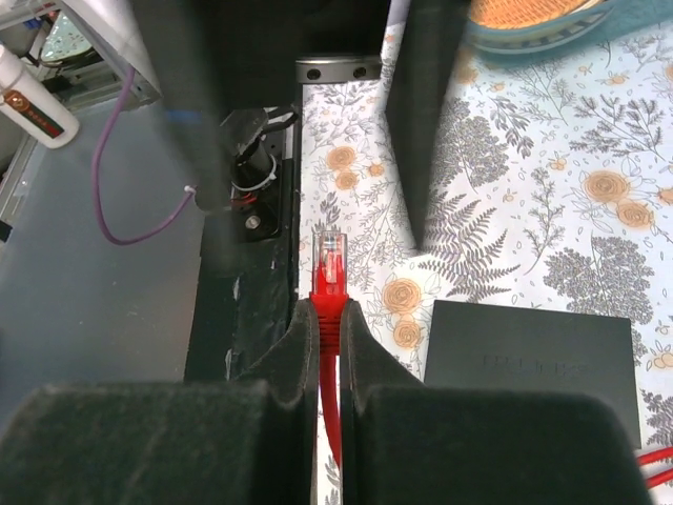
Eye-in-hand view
**Question:** How far back from the lens is pixel (555,76), in centimeters? Answer in JSON.
**Answer:** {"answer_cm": 50.9}

**Question:** am i right that pixel (596,274) is further from camera than pixel (269,92)
Answer in JSON.
**Answer:** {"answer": true}

**Question:** What's the camera depth reading for pixel (631,184), in centimeters? Answer in JSON.
**Answer:** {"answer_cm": 41.4}

**Question:** From the viewpoint of this shot, is pixel (230,62) under 8.2 cm away? Answer in JSON.
**Answer:** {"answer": false}

**Question:** Distance of pixel (67,32) from the lens, in centimeters? Answer in JSON.
**Answer:** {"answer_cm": 84.9}

**Question:** What's the camera depth reading for pixel (101,378), in centimeters? Answer in JSON.
**Answer:** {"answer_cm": 48.7}

